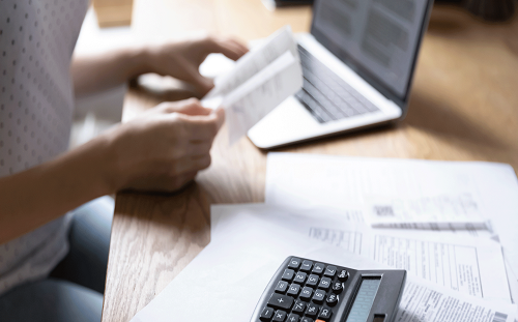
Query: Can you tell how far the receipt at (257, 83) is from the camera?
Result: approx. 63.7 cm
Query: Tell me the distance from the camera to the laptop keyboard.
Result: approx. 73.7 cm
